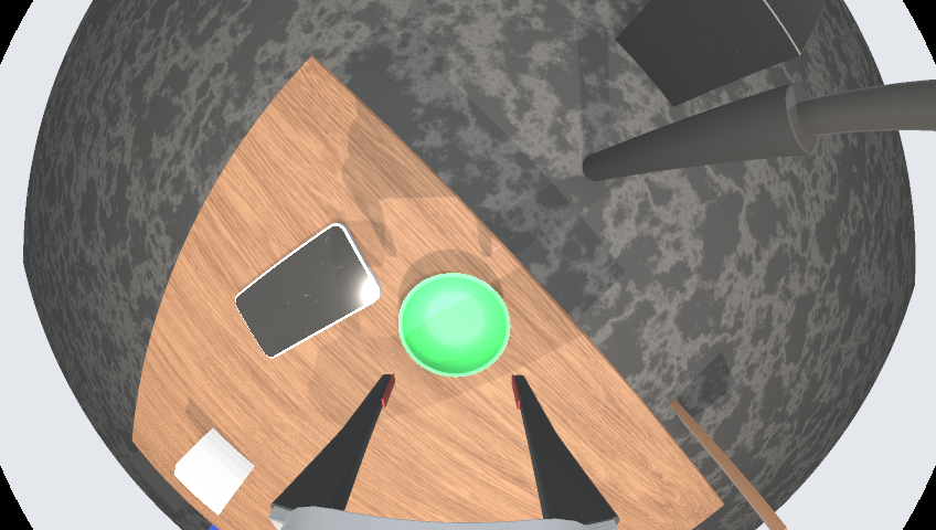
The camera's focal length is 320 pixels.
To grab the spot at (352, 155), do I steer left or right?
Left, I think.
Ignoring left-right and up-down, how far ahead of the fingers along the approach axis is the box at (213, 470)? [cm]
About 3.9 cm.
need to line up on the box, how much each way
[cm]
Jog 31.8 cm to the left and 21.3 cm down.
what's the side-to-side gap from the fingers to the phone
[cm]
Around 12.9 cm to the left.
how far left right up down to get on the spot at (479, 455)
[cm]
2.0 cm to the right and 15.5 cm down in the tool frame.
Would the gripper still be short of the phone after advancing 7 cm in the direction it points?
yes
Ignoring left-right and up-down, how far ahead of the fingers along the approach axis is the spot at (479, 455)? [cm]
9.1 cm.
